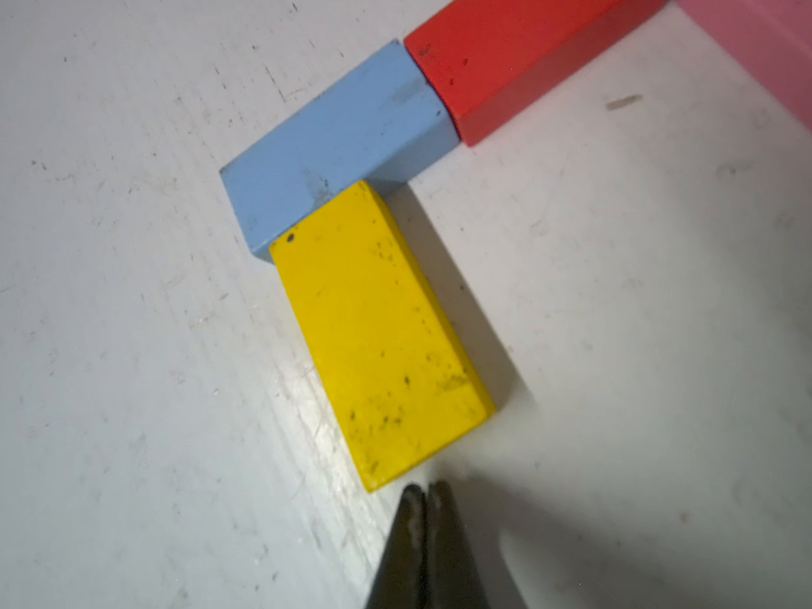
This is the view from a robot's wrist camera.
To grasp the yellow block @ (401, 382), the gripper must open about 3.1 centimeters.
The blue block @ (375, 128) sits 11.1 centimeters from the camera.
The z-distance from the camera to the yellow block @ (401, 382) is 9.2 centimeters.
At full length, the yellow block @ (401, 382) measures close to 5.9 centimeters.
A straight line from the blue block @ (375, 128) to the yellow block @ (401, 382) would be 5.9 centimeters long.
